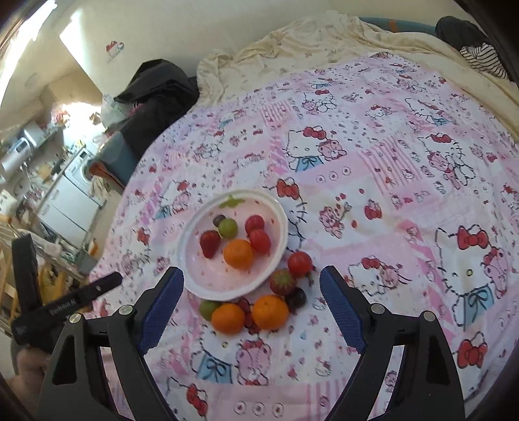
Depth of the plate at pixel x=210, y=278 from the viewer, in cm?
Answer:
30.3 cm
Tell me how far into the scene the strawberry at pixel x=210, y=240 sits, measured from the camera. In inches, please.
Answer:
12.6 in
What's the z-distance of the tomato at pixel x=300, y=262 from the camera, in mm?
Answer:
231 mm
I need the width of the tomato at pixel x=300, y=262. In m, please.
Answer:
0.029 m
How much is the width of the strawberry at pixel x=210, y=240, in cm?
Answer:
3.3 cm
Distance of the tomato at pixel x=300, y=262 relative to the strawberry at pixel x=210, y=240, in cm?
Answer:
15.5 cm
